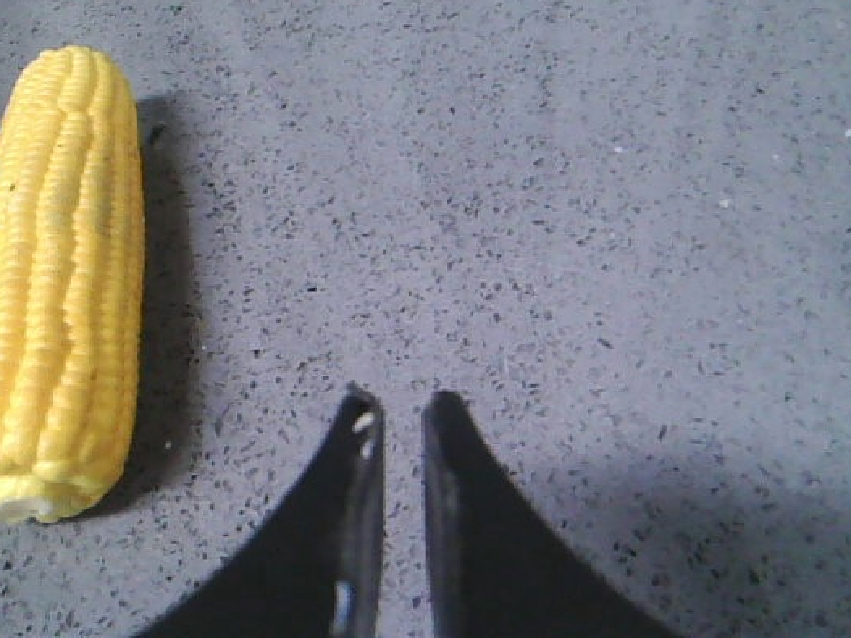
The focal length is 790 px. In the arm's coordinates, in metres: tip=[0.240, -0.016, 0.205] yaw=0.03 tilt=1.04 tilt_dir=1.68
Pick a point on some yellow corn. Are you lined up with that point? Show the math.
Yellow corn: pixel (31, 399)
Spot straight below the gripper: (460, 607)
Gap right in the image ≈ -0.092 m
Gap up in the image ≈ 0.038 m
Image right, in the arm's axes = (cos(yaw), sin(yaw)) = (cos(0.03), sin(0.03)) = (1.000, 0.030)
Image up, in the arm's axes = (-sin(yaw), cos(yaw)) = (-0.030, 1.000)
Move = gap right · image right + gap up · image up = -0.092 · (1.000, 0.030) + 0.038 · (-0.030, 1.000) = (-0.093, 0.035) m
Target = tip + move = (0.240, -0.016) + (-0.093, 0.035) = (0.147, 0.019) m
Distance to move = √((-0.093)² + 0.035²) = 0.099 m
Lined up (within 0.02 m)? 0.099 ≥ 0.02, so no
